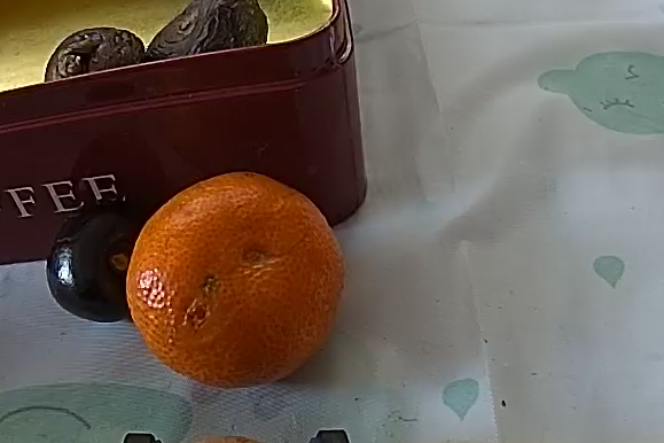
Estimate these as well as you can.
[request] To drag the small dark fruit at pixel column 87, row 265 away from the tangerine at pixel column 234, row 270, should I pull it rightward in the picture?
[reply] No
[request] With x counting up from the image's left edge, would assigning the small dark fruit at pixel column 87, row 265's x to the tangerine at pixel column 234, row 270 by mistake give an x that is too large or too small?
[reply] Too small
